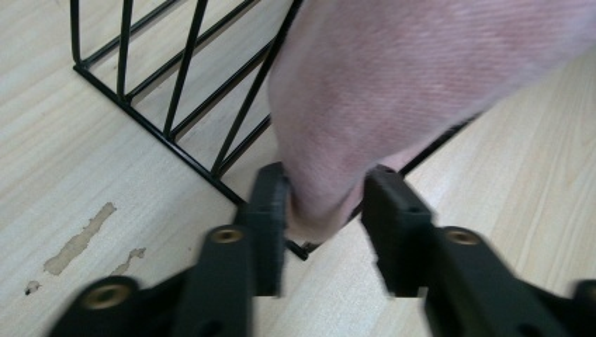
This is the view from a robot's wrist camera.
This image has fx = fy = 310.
Prompt: Would you say the spot at (87,211) sits under 7 centimetres away from the camera? Answer yes or no.
Response: No

Prompt: From where this photo was taken, how far away is the spot at (243,127) in centimeters?
Response: 17.9 centimetres from the camera.

Prompt: What's the difference between how far the spot at (577,110) is and how far the spot at (380,187) is from the camera in centimeters?
Response: Roughly 15.5 centimetres.

Prompt: i need the depth for the spot at (333,249)
Use centimeters.
Response: Roughly 17.0 centimetres.

Prompt: Length of the straight line joining the spot at (134,129) and the spot at (333,249) in centimeters?
Response: Around 12.8 centimetres.

Prompt: i need the depth for the spot at (134,129)
Use centimeters.
Response: That's 16.5 centimetres.

Prompt: Guess how far the spot at (280,18) is from the lens. Use centimeters.
Response: 20.7 centimetres from the camera.

